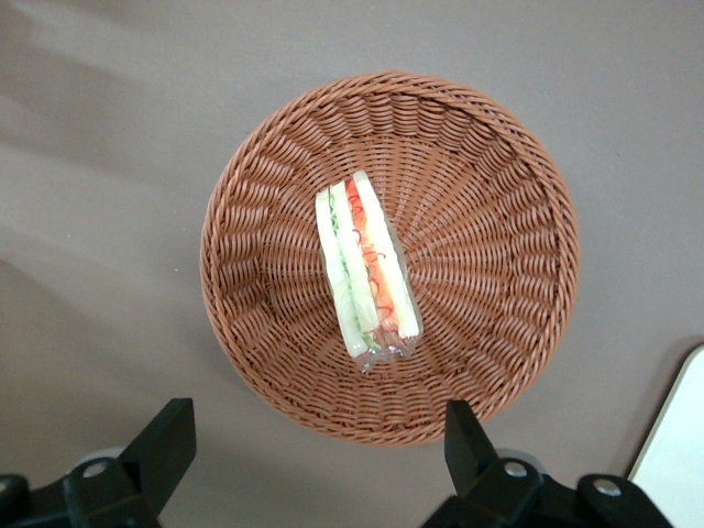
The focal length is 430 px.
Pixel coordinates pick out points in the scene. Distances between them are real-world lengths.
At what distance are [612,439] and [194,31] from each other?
0.530 meters

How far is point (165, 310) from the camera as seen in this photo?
0.400 m

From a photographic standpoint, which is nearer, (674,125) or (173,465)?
(173,465)

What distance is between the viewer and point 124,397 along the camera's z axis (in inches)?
16.30

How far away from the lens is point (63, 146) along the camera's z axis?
380 mm

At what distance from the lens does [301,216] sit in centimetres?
36.7

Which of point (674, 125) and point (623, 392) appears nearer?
point (674, 125)

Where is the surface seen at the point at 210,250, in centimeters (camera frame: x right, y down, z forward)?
(-11.3, -1.5, 33.4)

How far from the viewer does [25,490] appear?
4.08 inches

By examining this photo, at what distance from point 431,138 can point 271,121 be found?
130 mm

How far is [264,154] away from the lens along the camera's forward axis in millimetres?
328

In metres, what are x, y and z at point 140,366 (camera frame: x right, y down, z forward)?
(-0.207, 0.094, 0.409)

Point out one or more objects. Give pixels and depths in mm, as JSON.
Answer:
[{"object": "sandwich", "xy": [367, 271], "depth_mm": 279}, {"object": "basket", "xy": [495, 221], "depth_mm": 359}, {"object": "tray", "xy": [678, 450], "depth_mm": 400}]

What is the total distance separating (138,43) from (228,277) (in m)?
0.219

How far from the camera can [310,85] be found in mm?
366

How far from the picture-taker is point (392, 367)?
1.255ft

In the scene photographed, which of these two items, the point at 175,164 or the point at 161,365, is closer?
the point at 175,164

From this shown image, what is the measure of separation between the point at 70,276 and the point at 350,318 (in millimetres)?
294
